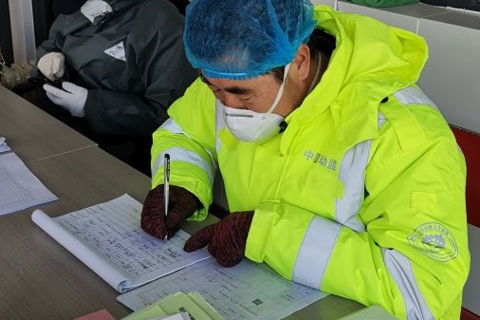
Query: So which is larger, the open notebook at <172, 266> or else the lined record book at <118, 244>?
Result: the open notebook
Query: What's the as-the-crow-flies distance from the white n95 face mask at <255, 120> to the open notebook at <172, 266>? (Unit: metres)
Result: 0.27 m
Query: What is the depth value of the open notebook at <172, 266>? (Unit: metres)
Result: 1.84 m
